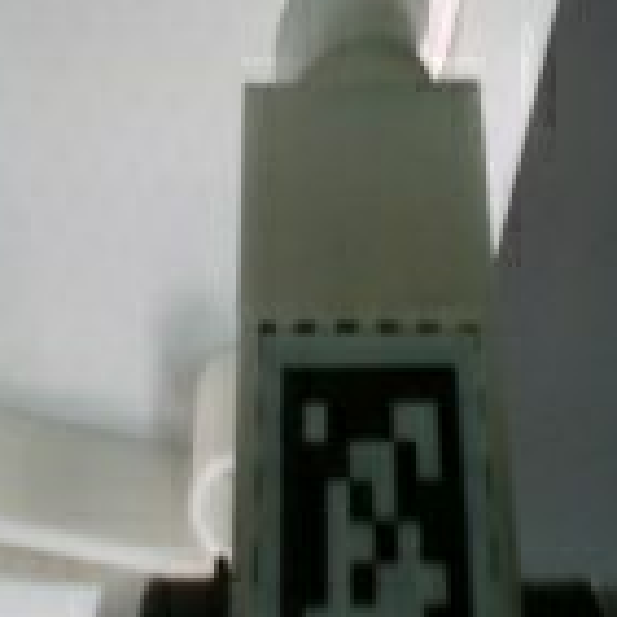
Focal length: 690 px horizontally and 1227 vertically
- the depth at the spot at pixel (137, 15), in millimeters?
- Around 180 mm.
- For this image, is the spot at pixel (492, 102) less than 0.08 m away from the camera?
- no
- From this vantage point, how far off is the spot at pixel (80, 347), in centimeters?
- Looks like 22.6 cm.
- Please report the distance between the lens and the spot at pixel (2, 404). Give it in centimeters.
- Estimated at 23.1 cm.
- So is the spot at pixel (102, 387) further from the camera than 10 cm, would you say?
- yes
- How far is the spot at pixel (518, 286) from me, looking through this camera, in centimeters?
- Around 22.9 cm.
